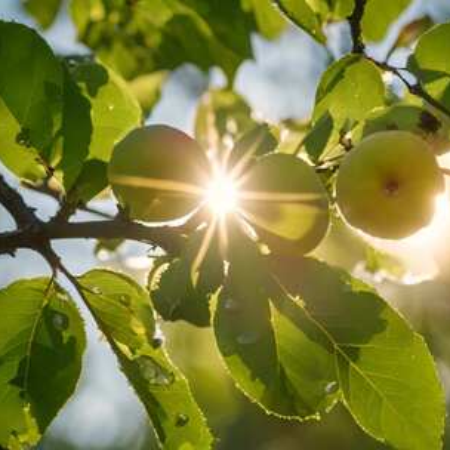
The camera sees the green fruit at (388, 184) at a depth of 22 in.
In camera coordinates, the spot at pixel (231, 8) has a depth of 30 in.
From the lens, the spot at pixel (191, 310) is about 22 in away.
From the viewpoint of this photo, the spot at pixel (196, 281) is 22 in away.
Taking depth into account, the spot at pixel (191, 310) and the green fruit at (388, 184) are 3 in apart.
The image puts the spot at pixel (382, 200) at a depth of 22 in.
